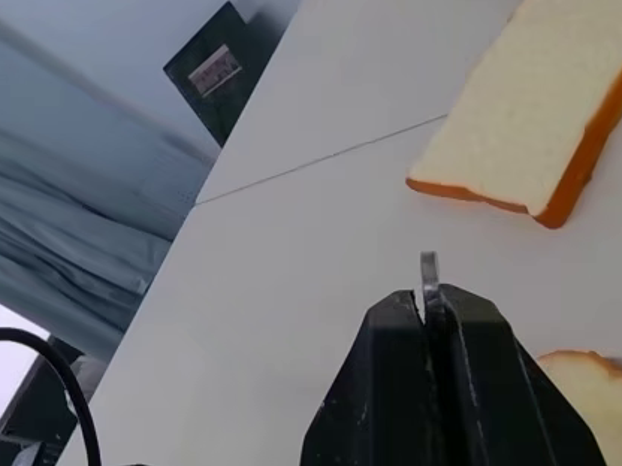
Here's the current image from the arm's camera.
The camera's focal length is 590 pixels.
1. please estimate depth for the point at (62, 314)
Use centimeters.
approx. 133.1 cm
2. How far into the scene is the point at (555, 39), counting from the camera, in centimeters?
approx. 26.6 cm
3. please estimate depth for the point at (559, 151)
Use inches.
approx. 8.9 in
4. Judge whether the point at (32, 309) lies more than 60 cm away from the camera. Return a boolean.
true
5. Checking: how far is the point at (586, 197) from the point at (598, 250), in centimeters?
approx. 2.7 cm
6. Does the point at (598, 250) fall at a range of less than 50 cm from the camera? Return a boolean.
true
